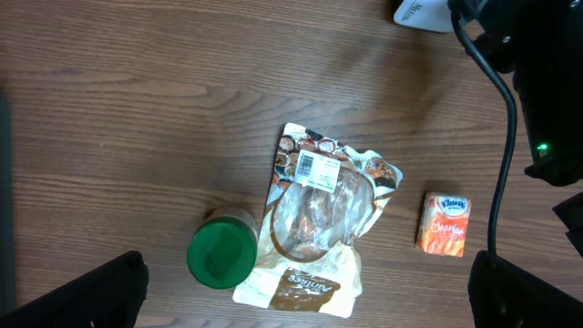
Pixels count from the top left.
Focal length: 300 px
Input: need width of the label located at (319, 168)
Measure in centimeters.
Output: From the image, the width of the label located at (319, 168) is estimated at 4.8 cm.
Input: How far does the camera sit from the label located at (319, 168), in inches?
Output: In camera coordinates, the label located at (319, 168) has a depth of 13.4 in.
